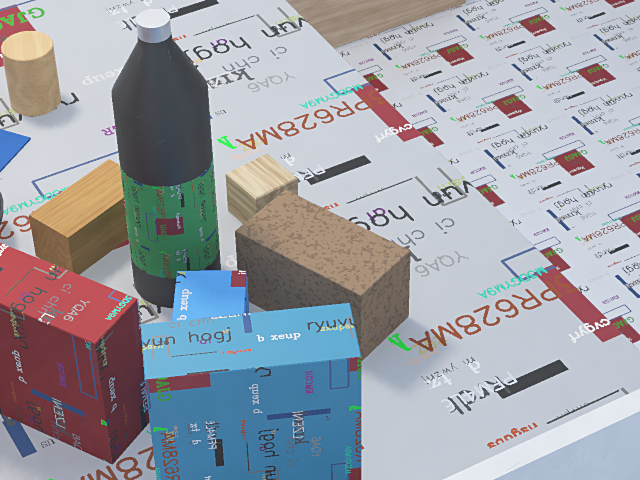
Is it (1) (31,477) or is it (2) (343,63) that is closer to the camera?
(1) (31,477)

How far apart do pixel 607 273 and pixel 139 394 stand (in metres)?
1.282

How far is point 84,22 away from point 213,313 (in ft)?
2.039

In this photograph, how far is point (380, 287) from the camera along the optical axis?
1556 mm

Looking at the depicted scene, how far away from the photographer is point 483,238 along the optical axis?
171.9cm

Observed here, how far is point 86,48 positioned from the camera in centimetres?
198.3

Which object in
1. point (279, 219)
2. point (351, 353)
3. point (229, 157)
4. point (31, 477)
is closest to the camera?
point (351, 353)

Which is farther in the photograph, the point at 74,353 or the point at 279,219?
the point at 279,219

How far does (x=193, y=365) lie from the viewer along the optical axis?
1.292 metres

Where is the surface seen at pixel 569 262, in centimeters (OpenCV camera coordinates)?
(39.3, 3.5, 264.2)

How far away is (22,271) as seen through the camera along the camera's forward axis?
1.464 metres

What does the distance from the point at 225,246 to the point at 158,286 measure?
0.361 ft

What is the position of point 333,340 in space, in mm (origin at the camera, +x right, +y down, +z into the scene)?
(11, 79, 1311)

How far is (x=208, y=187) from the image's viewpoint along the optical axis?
5.178 feet

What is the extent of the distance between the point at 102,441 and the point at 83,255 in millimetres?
259

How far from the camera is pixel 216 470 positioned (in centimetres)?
136.1

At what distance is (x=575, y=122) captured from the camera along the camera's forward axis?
2.912 m
